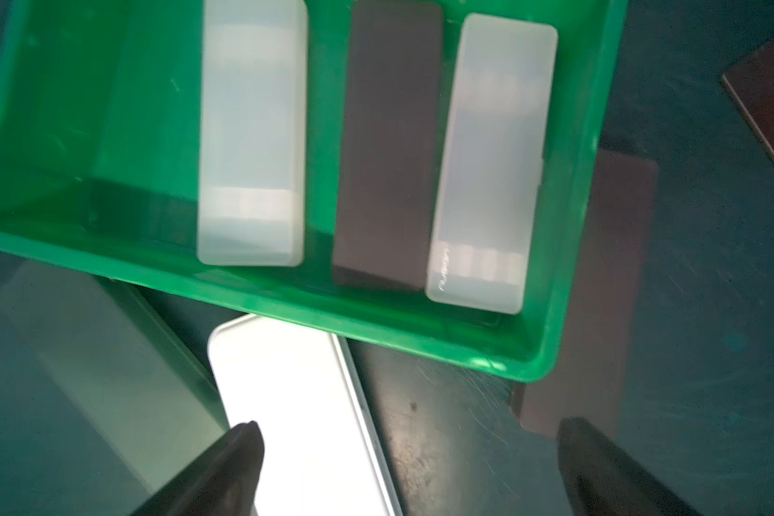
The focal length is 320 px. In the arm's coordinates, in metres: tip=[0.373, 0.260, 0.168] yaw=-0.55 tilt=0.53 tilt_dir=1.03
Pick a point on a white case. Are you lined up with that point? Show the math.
White case: pixel (490, 180)
Spot straight below the gripper: (406, 351)
Gap right in the image ≈ 0.057 m
Gap up in the image ≈ 0.116 m
Image right, in the arm's axes = (cos(yaw), sin(yaw)) = (cos(-0.55), sin(-0.55)) = (0.853, -0.523)
Image up, in the arm's axes = (-sin(yaw), cos(yaw)) = (0.523, 0.853)
Move = gap right × image right + gap up × image up = 0.057 × (0.853, -0.523) + 0.116 × (0.523, 0.853) = (0.109, 0.069) m
Goal = tip + move = (0.373, 0.260) + (0.109, 0.069) = (0.482, 0.329) m
Length of the move = √(0.109² + 0.069²) = 0.129 m
Lined up (within 0.02 m)? 0.129 ≥ 0.02, so no
